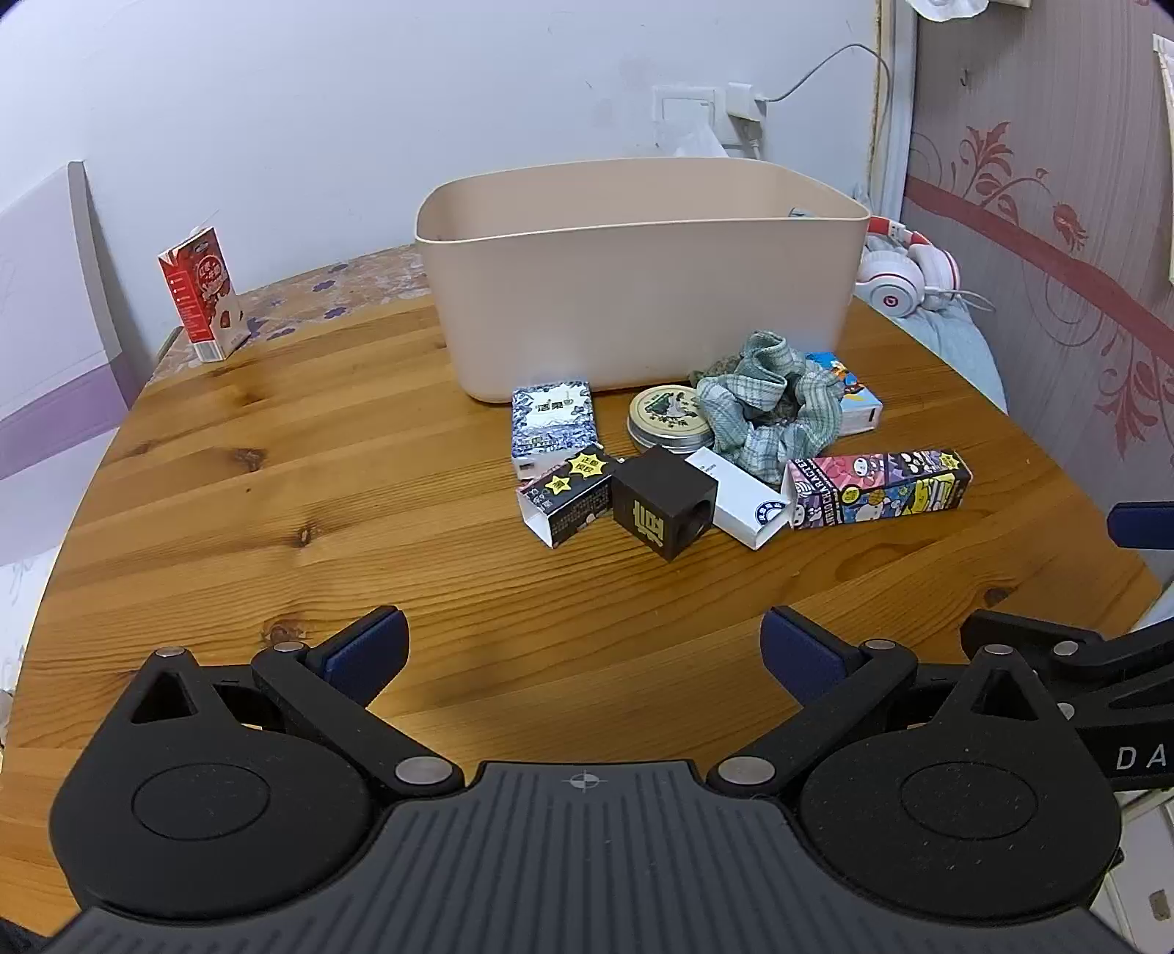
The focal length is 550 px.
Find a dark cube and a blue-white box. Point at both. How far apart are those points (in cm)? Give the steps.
Dark cube: at (662, 498), depth ≈ 24.7 cm
Blue-white box: at (552, 415), depth ≈ 31.2 cm
Offset across the image ≈ 7.0 cm
Depth offset = 31.2 - 24.7 = 6.5 cm
Distance = √(offset across the image² + depth offset²) = √(7.0² + 6.5²) = 9.6 cm
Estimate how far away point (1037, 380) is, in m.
0.566
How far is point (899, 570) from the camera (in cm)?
24.3
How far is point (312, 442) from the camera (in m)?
0.350
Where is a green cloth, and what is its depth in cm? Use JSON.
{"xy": [772, 409], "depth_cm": 28.2}
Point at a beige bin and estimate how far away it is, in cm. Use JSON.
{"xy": [613, 273], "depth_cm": 28.8}
